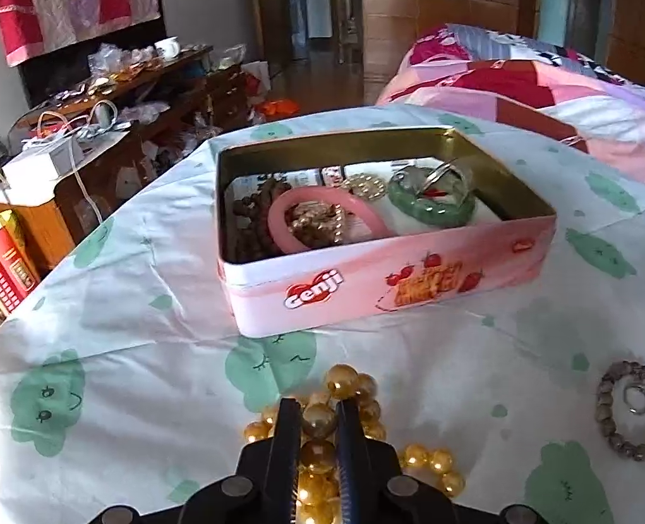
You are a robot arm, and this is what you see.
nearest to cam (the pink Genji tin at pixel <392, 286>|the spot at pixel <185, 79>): pink Genji tin at pixel <392, 286>
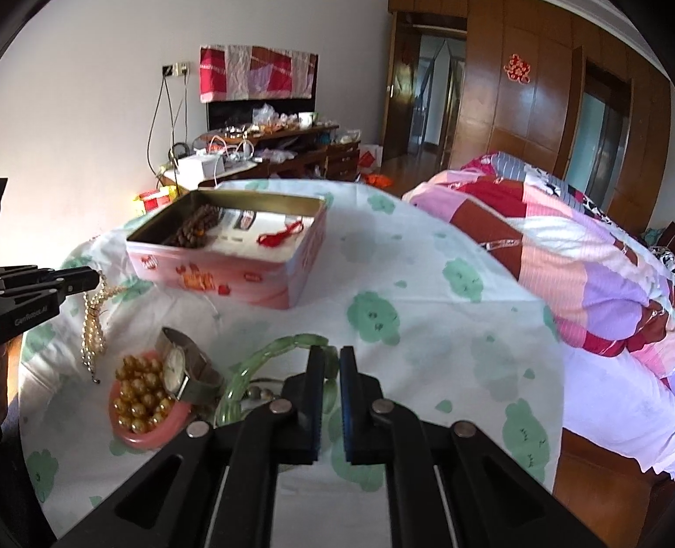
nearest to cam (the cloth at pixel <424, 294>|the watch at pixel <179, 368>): watch
